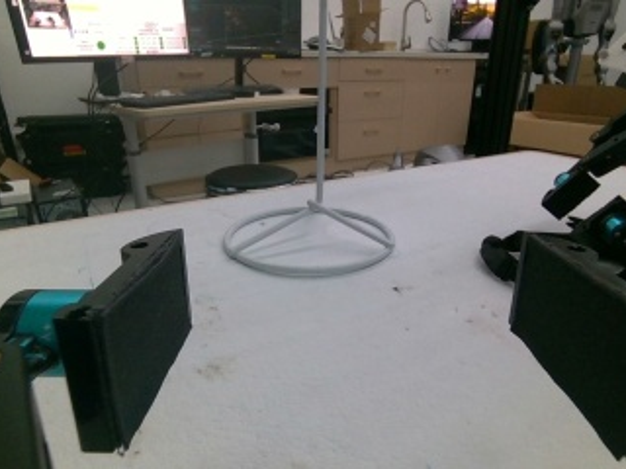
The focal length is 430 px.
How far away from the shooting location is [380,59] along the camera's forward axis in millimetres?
2476

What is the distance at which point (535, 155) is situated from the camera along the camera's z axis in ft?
2.165

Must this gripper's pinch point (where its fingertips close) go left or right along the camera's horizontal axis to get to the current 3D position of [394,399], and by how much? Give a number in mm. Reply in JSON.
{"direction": "right", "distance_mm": 27}

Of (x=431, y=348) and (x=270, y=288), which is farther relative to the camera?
(x=270, y=288)

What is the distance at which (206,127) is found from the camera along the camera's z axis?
2263 mm

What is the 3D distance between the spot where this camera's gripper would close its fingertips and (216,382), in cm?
11.5

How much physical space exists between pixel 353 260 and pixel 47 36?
1.533 metres

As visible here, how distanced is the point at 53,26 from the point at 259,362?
1604 mm

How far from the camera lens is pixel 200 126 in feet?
7.404

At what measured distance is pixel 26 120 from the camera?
7.618ft

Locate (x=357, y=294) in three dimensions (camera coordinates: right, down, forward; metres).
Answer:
(0.028, 0.038, 0.270)

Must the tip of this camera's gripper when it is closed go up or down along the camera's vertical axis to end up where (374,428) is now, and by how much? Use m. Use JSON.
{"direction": "down", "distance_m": 0.071}

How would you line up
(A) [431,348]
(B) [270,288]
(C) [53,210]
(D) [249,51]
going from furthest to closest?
(D) [249,51]
(C) [53,210]
(B) [270,288]
(A) [431,348]

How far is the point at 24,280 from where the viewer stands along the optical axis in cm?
28.8

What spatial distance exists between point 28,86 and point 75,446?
116.87 inches

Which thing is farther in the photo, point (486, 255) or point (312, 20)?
point (312, 20)

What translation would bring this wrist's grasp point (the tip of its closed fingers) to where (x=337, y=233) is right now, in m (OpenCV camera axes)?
(0.012, -0.008, 0.251)

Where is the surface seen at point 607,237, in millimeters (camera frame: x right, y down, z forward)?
(198, 2, 285)

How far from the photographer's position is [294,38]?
72.45 inches

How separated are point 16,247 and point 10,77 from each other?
8.989 feet

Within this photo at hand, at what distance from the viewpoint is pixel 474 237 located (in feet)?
1.170

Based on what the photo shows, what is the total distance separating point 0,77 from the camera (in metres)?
2.409

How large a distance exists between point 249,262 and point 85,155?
2.519 meters

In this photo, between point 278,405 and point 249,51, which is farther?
point 249,51

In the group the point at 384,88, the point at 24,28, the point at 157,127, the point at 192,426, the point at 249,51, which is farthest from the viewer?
the point at 384,88

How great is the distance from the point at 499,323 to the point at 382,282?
2.99 inches

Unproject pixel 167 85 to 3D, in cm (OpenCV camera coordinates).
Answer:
(-64.2, -65.9, 185.9)
